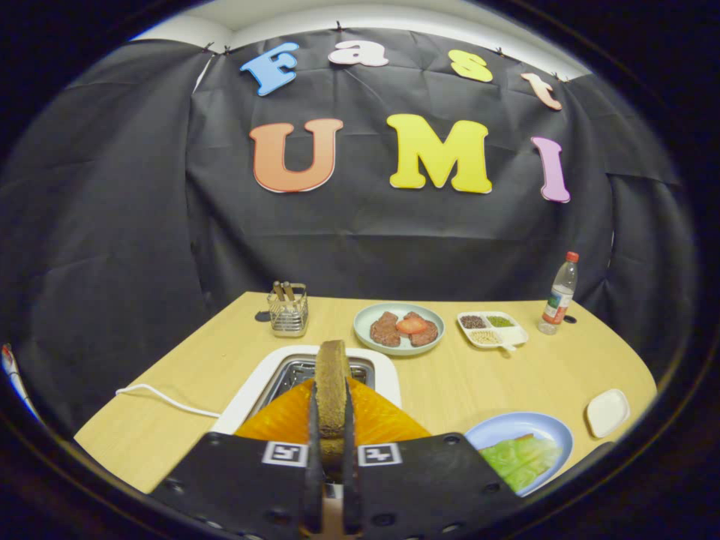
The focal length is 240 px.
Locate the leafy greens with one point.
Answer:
(520,459)

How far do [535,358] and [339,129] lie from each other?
935 mm

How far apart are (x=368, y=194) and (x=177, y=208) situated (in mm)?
689

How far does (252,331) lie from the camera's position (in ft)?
1.67

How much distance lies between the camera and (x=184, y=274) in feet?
2.35

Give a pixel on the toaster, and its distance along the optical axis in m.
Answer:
(306, 371), 0.193 m

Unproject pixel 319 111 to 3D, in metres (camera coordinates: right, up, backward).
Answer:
(-0.127, 0.648, -0.666)

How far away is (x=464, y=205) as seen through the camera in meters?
0.73

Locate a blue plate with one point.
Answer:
[514, 429]

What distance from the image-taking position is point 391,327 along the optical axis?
51.9 cm

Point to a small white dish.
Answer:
(607, 412)

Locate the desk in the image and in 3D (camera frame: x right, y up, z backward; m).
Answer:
[454,375], at (0.175, -0.215, -0.372)

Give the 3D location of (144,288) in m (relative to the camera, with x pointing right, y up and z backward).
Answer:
(-0.698, -0.065, -0.546)

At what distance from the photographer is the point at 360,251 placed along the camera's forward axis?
0.79 metres

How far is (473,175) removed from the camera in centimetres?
69.6

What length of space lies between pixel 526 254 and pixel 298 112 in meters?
1.02

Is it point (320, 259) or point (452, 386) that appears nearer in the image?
point (452, 386)

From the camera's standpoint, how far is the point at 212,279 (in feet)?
2.69

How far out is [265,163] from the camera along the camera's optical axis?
714 mm

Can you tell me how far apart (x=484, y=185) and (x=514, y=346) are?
592mm

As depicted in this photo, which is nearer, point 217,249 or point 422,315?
point 422,315

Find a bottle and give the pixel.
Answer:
[560,294]

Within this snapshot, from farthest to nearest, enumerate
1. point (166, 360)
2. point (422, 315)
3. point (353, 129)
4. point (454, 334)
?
point (353, 129) > point (422, 315) > point (454, 334) > point (166, 360)
